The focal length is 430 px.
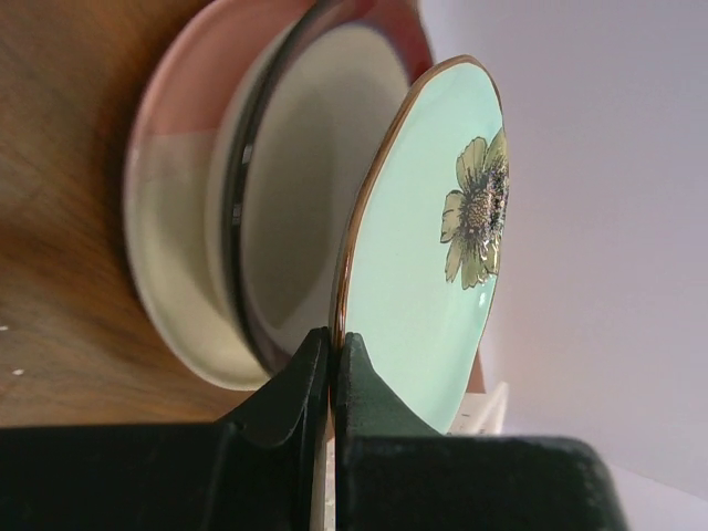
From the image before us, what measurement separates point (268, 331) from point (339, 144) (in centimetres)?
10.3

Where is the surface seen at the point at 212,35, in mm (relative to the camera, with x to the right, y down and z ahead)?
(-59, -93, 170)

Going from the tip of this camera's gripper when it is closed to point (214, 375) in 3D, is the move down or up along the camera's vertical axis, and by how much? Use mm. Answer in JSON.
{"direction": "down", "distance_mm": 26}

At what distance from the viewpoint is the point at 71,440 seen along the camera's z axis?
3.3cm

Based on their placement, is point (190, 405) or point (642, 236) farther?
point (642, 236)

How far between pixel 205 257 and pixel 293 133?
6.9 centimetres

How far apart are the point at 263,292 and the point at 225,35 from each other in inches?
4.26

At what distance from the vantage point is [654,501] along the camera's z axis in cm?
90.2

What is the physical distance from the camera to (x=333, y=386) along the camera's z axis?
0.093 m

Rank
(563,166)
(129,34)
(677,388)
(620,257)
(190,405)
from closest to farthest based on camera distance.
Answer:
(129,34), (190,405), (563,166), (620,257), (677,388)

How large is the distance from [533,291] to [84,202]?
555 mm

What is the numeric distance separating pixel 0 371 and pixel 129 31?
0.124 meters

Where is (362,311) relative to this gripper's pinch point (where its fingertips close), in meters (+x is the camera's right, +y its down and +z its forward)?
(0.009, -0.009, 0.011)

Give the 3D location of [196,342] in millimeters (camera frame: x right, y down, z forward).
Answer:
(-75, 33, 195)

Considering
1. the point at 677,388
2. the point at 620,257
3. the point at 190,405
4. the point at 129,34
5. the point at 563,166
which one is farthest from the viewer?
the point at 677,388

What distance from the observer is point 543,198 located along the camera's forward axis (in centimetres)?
45.2

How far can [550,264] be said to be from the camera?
1.738 ft

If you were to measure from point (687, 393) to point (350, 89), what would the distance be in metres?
0.675

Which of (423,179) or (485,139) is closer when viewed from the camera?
(423,179)

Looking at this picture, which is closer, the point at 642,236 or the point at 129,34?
the point at 129,34

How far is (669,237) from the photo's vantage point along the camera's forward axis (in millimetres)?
417

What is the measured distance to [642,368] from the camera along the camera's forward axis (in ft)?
2.021

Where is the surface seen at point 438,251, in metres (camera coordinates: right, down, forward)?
(0.039, -0.009, 0.220)

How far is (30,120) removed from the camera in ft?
0.435

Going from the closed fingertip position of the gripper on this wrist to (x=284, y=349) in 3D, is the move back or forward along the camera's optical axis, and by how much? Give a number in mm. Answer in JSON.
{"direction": "forward", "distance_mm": 54}

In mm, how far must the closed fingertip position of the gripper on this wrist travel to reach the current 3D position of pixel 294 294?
70

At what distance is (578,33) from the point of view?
1.032 feet
